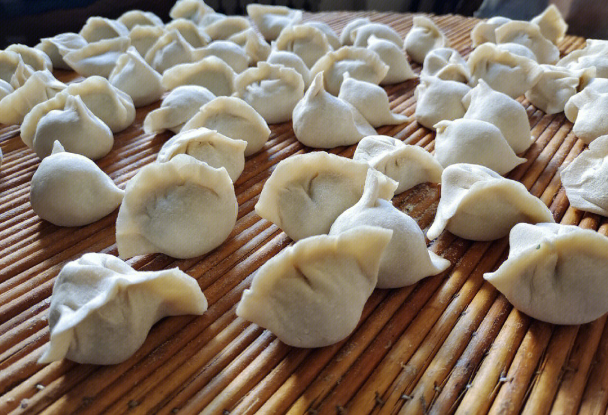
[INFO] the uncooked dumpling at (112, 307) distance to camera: 32.0 centimeters
